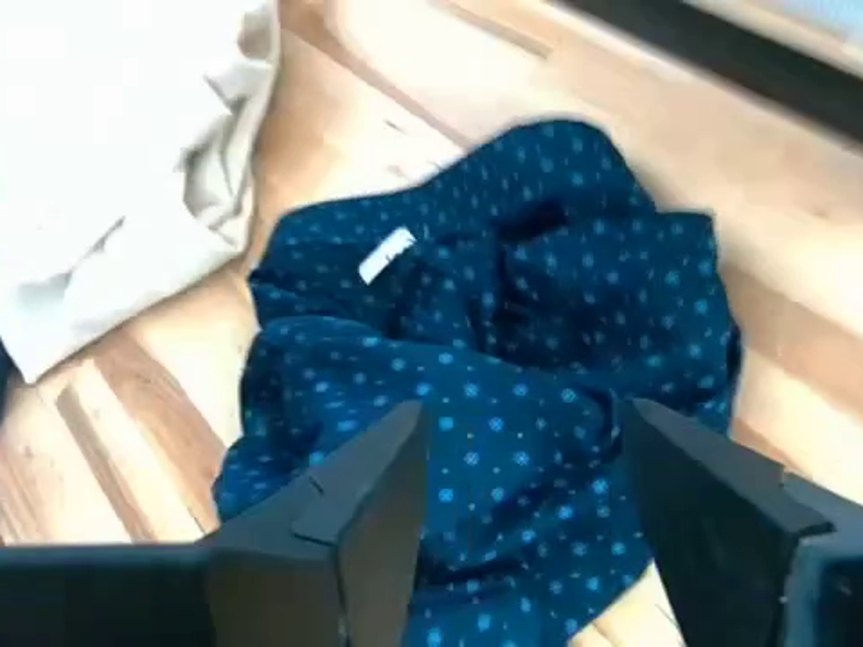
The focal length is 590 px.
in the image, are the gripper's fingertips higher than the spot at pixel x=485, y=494 Yes
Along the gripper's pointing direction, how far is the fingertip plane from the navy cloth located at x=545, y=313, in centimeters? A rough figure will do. 14 cm
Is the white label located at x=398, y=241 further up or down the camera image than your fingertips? Up
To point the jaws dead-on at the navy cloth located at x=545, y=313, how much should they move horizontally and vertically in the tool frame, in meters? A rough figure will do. 0.02 m to the right, then 0.03 m down
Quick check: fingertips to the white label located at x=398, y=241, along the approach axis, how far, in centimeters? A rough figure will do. 19 cm
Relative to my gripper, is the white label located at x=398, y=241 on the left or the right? Left
